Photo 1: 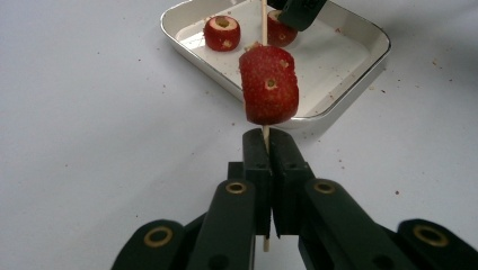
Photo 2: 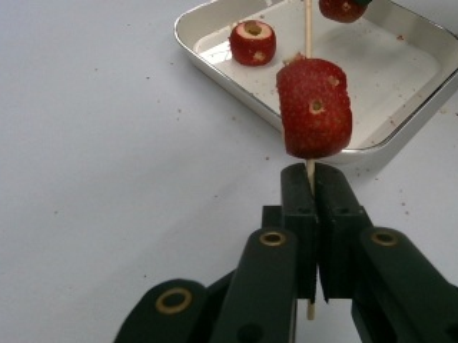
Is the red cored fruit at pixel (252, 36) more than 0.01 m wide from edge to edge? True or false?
true
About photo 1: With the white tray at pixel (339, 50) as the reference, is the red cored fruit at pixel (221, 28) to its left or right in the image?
left
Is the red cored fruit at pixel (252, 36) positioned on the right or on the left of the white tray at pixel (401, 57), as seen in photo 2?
left
